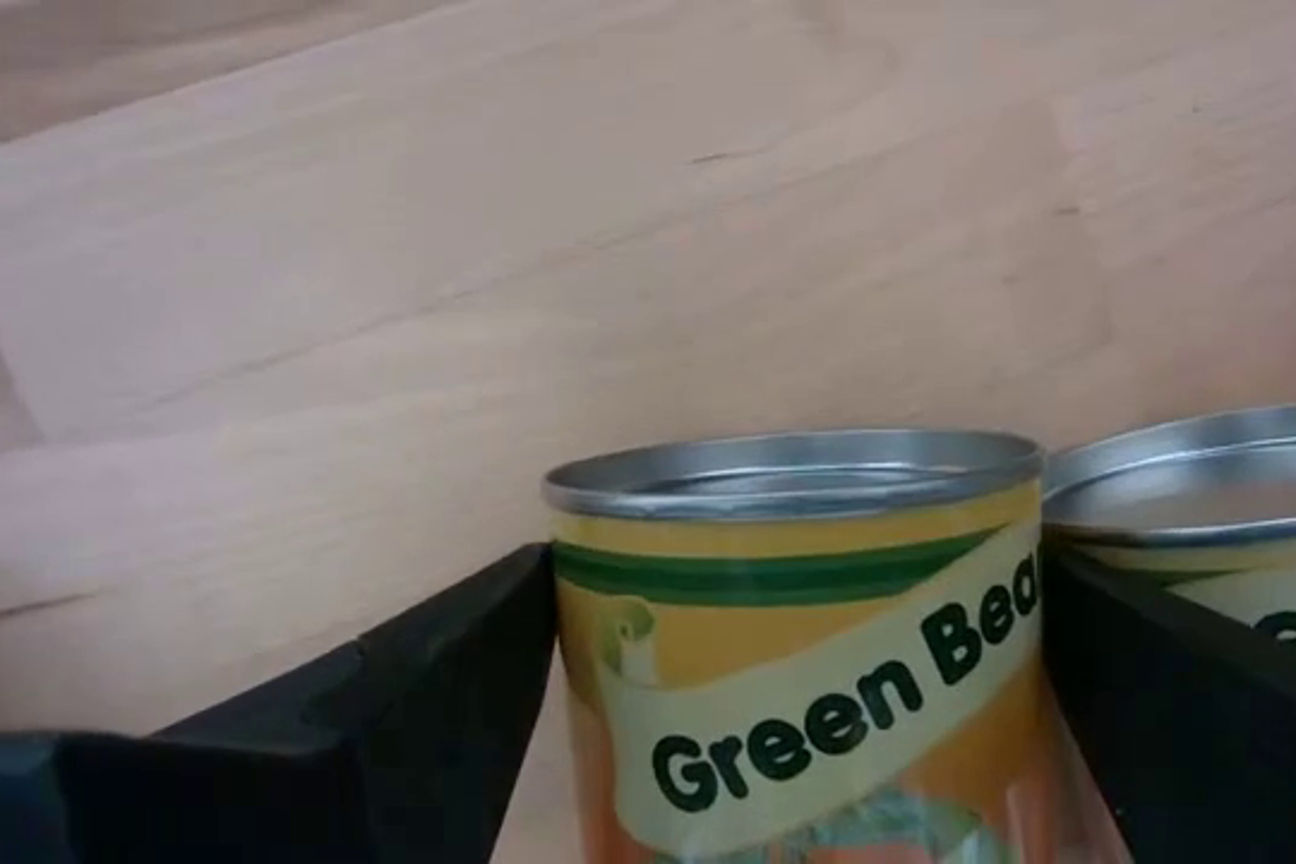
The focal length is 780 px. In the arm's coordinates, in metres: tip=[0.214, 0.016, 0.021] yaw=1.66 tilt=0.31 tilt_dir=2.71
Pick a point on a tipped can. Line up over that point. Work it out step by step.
Tipped can: at (800, 637)
Going straight down, the gripper lands at: (791, 575)
Gap right in the image: about -0.008 m
Gap up in the image: about 0.003 m
Image right, in the arm's axes = (cos(yaw), sin(yaw)) = (cos(1.66), sin(1.66)) = (-0.089, 0.996)
Image up, in the arm's axes = (-sin(yaw), cos(yaw)) = (-0.996, -0.089)
Move = gap right * image right + gap up * image up = -0.008 * (-0.089, 0.996) + 0.003 * (-0.996, -0.089) = (-0.002, -0.008) m
Goal = tip + move = (0.214, 0.016) + (-0.002, -0.008) = (0.212, 0.008) m
Length of the move = sqrt((-0.002)^2 + (-0.008)^2) = 0.008 m
Lined up before moving (within 0.02 m)? 0.008 < 0.02, so yes
